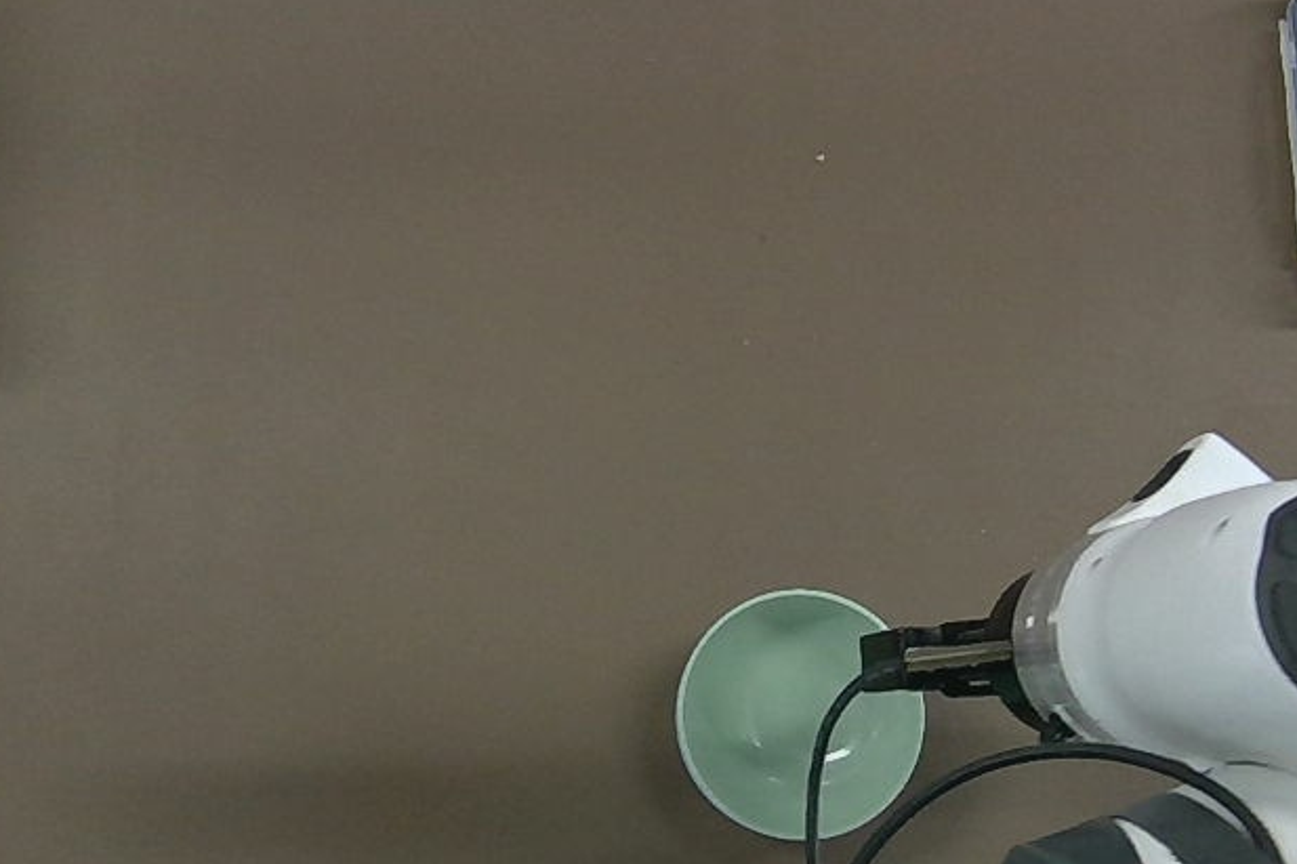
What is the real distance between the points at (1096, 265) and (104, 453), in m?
0.609
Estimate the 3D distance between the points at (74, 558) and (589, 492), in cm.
30.6
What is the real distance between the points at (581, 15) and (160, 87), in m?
0.263
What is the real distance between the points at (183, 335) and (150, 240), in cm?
6.3
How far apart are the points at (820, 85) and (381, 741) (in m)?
0.479
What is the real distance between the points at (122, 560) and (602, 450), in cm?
29.0
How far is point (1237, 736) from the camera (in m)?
0.431
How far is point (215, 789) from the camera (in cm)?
84.3
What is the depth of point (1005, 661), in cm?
59.0
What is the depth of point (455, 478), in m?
0.865
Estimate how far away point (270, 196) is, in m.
0.884
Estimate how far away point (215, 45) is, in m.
0.891
